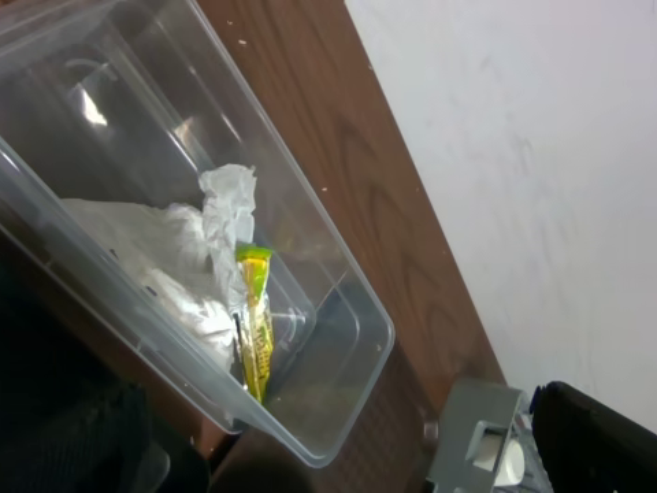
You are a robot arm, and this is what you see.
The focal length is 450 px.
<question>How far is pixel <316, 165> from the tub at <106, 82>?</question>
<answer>20.9 centimeters.</answer>
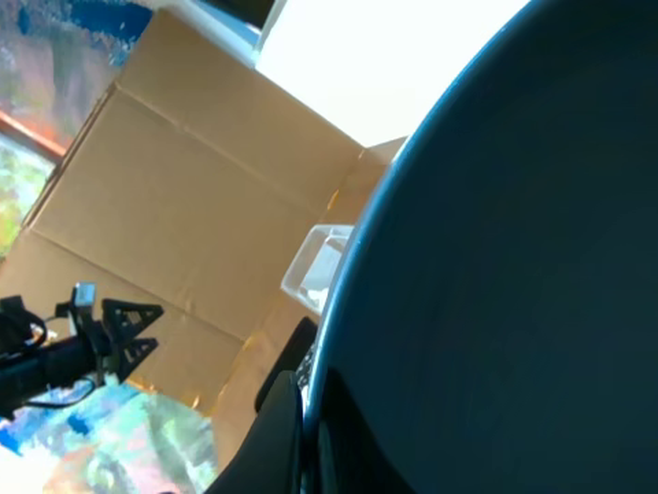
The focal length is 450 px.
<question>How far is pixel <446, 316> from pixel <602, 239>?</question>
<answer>5.2 centimeters.</answer>
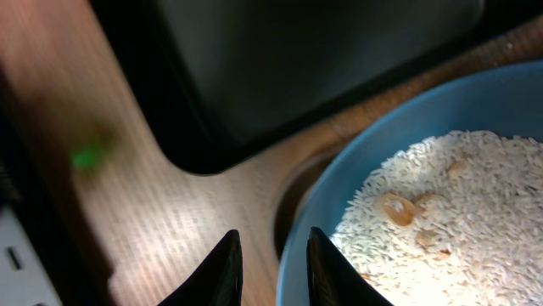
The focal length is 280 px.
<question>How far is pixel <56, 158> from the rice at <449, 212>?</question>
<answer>24.2 centimeters.</answer>
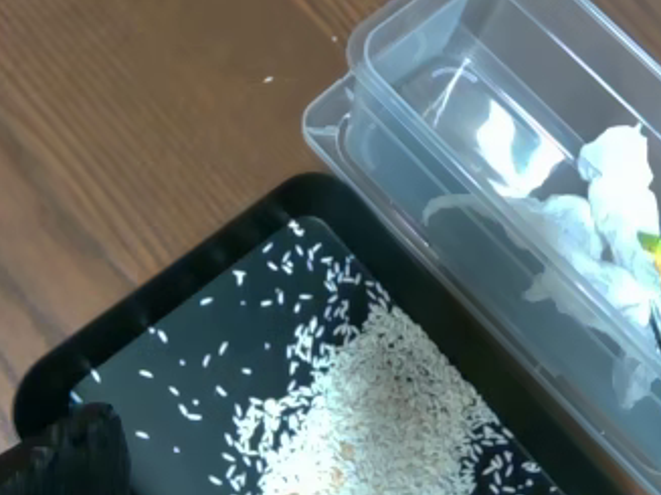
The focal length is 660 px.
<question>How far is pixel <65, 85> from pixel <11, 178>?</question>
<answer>6.2 centimeters.</answer>
